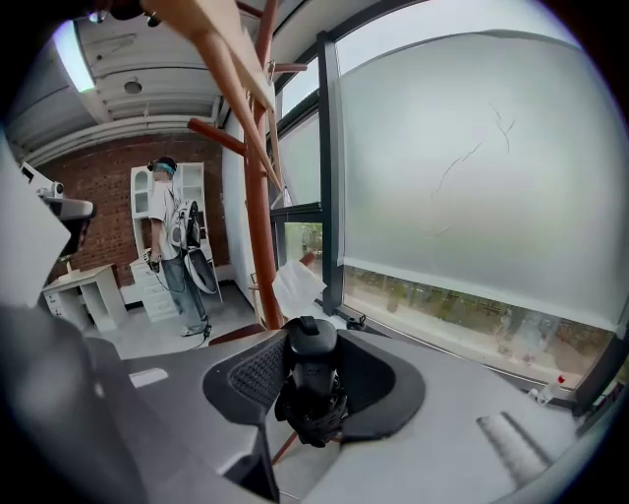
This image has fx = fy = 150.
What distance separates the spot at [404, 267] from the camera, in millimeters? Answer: 656 mm.
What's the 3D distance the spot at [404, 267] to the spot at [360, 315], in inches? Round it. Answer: 17 in.
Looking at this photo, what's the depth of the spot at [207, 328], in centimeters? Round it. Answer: 119 cm.
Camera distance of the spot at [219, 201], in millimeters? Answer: 2017 mm.
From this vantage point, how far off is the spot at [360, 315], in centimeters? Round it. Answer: 89 cm.
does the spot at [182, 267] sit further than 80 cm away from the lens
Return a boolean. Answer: True
